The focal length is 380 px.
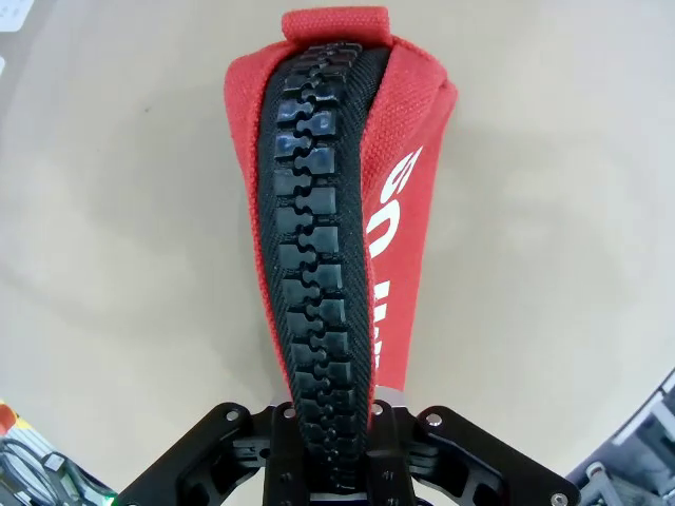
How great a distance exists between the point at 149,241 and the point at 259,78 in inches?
5.87

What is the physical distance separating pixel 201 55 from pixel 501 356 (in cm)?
22.6

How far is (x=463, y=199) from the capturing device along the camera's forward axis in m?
0.176

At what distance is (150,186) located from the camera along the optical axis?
7.23 inches

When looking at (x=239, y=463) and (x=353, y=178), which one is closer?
(x=353, y=178)

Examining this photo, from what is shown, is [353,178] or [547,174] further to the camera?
[547,174]

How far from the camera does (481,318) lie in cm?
19.5

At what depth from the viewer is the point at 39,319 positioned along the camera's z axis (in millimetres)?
220

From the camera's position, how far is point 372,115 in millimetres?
73

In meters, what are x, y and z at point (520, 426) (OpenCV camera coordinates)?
(0.121, 0.110, 0.219)

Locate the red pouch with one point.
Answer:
(406, 189)

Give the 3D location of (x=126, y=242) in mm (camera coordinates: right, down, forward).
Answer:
(-120, -10, 195)

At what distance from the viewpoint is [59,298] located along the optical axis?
0.212 meters

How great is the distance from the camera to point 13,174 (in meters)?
0.185

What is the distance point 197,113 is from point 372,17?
4.69 inches

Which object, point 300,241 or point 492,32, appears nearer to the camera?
point 300,241

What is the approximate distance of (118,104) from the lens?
170mm
